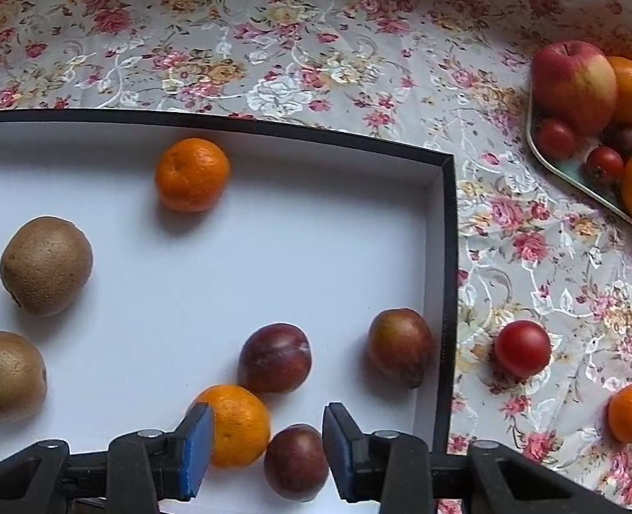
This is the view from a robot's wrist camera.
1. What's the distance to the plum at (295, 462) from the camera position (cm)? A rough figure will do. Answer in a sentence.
Along the camera's viewing axis, the plum at (295, 462) is 20 cm out.
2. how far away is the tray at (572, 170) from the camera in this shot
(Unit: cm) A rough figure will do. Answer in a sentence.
The range from the camera to the tray at (572, 170) is 32 cm.
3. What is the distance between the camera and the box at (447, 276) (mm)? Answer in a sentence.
Looking through the camera, the box at (447, 276) is about 236 mm away.
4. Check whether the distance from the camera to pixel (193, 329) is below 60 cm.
Yes.
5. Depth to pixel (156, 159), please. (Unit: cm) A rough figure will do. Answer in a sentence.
The camera is separated from pixel (156, 159) by 27 cm.
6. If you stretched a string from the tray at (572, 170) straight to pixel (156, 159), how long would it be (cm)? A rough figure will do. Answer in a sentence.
The 3D distance between the tray at (572, 170) and pixel (156, 159) comes to 31 cm.
